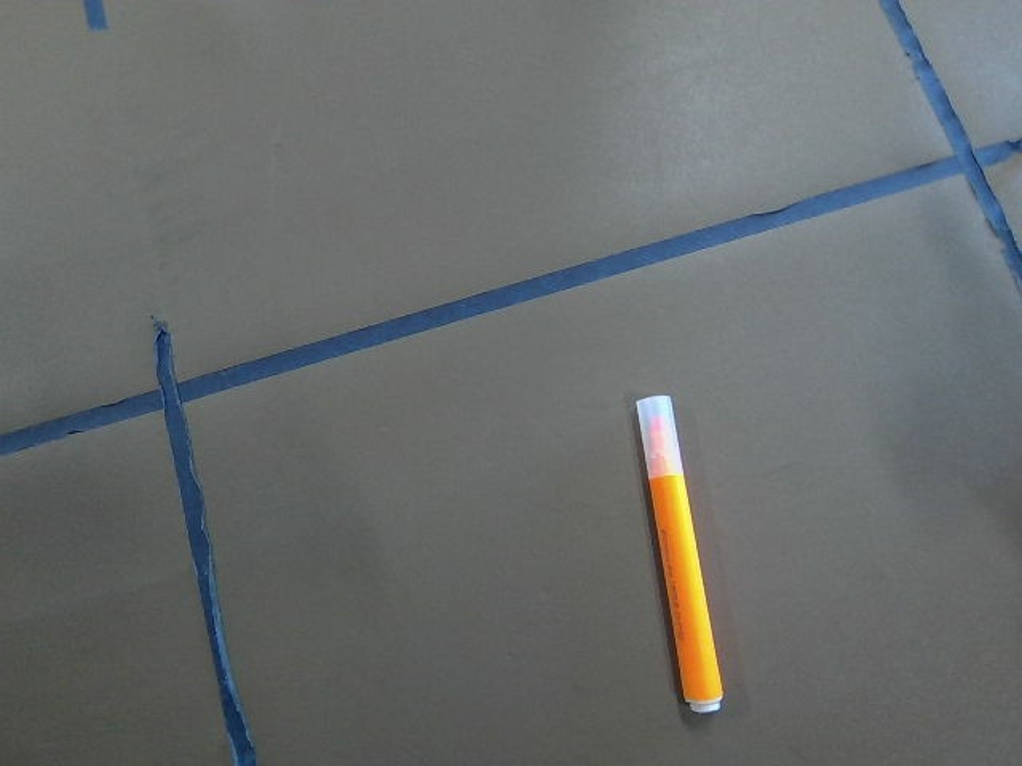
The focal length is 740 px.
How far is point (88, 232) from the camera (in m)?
0.37
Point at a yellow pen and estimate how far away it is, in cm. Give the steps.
Position in the image: (676, 533)
Edge pixels: (653, 396), (706, 713)
Span in the image = √((706 − 653)² + (713 − 396)²) = 321 px
Real span ≈ 13.6 cm
Depth = focal length × real span ÷ span in the image = 740 × 13.6 ÷ 321 = 31.4 cm
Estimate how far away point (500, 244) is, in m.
0.36
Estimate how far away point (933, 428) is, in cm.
33.6
